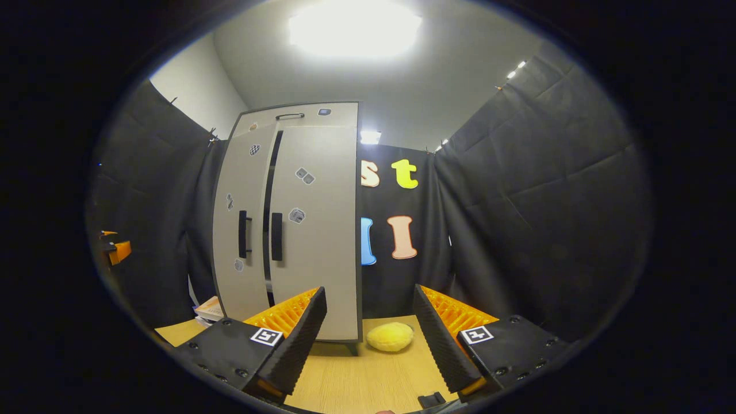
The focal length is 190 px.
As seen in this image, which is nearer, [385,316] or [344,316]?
[344,316]

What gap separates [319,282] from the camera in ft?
1.44

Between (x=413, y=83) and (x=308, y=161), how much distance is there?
205.4 centimetres

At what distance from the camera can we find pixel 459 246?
96.6cm

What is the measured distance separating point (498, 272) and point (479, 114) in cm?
94.8

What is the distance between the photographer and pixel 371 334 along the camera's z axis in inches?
21.76

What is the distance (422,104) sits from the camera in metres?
1.96

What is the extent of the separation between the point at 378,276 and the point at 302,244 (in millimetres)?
627

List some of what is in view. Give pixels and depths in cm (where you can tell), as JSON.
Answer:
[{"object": "cabinet", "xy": [313, 241], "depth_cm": 44.8}, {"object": "wooden table", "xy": [356, 374]}, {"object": "thin dark slit", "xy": [266, 218]}]

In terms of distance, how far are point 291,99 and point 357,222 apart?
2.62 metres

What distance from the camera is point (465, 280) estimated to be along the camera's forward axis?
34.37 inches

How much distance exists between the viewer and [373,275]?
36.89 inches

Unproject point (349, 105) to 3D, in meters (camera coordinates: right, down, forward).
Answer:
(-0.073, -0.465, 0.601)

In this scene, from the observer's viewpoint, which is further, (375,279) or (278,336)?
(375,279)

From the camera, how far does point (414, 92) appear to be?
69.59 inches

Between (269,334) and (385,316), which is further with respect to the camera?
(385,316)

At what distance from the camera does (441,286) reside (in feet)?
3.22

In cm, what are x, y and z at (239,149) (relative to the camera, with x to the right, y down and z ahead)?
(-46.9, -25.7, 51.5)
